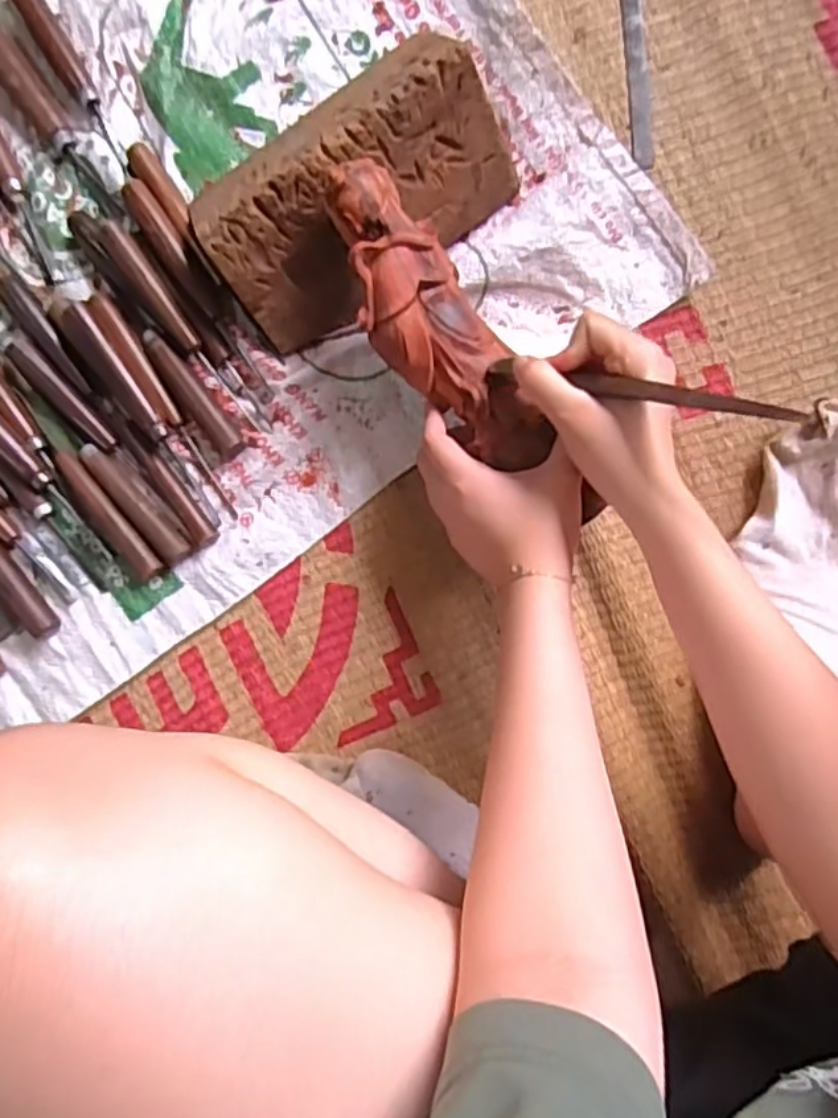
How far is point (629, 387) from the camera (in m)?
0.401
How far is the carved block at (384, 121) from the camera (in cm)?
52.1
